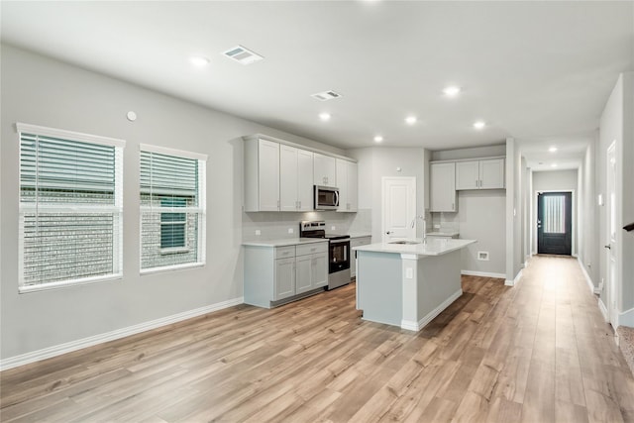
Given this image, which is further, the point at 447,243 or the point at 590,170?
the point at 590,170

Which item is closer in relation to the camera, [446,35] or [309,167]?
[446,35]

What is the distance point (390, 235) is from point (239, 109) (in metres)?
4.12

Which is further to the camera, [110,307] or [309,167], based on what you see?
[309,167]

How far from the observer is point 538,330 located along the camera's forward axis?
407 centimetres

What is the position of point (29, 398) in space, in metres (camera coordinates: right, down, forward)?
(-2.07, 1.34, 2.57)

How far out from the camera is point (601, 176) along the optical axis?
4719 millimetres

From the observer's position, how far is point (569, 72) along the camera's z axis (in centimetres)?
352

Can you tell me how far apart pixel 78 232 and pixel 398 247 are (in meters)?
3.53

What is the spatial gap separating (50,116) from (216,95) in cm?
167

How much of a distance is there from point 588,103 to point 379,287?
3.47 meters

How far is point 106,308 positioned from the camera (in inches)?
145

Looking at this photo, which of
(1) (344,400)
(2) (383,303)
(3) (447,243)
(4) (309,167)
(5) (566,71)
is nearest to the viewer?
(1) (344,400)

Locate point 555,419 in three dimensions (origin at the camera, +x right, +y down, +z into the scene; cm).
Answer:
(154, 134, 231)

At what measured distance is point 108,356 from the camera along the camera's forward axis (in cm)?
331

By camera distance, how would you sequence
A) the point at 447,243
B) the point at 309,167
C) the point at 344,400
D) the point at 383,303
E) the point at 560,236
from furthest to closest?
the point at 560,236 > the point at 309,167 > the point at 447,243 > the point at 383,303 > the point at 344,400

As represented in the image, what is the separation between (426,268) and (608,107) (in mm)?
2911

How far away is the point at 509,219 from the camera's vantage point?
6.57m

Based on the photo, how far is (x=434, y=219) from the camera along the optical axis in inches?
320

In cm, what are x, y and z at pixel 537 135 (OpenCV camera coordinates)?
(383, -133, 622)

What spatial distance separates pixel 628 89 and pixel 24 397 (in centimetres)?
583

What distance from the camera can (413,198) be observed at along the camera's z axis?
24.5ft

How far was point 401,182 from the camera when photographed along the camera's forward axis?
24.7 feet
